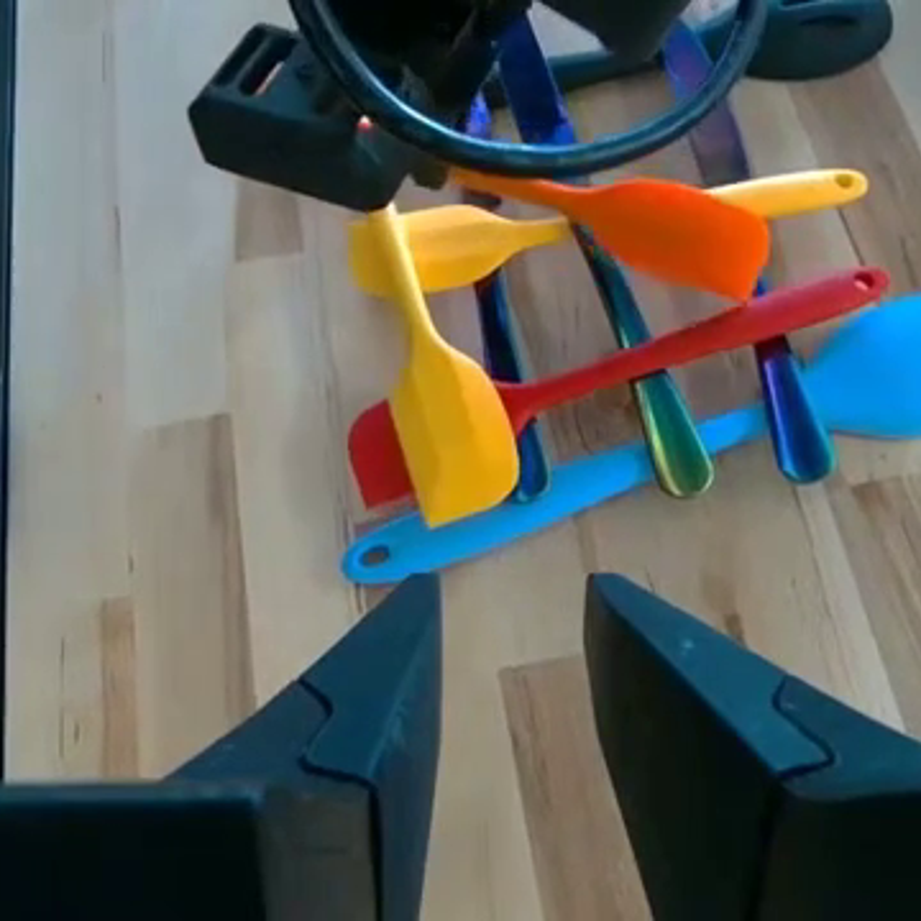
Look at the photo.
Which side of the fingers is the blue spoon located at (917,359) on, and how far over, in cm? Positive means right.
17.0
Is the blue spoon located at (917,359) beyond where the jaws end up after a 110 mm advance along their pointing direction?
yes
